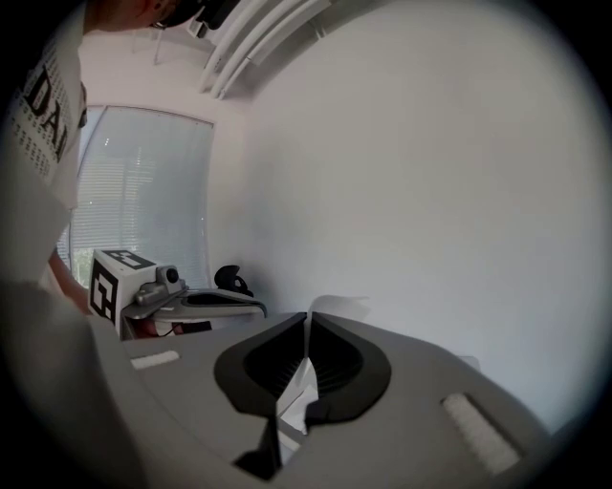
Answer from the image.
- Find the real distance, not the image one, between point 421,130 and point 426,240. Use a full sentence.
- The 3D distance between point 421,130 and point 426,240 comes to 355 millimeters.
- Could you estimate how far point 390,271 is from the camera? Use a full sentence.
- In camera coordinates, point 390,271 has a depth of 437 millimeters.
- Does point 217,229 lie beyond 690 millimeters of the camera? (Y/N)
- Y
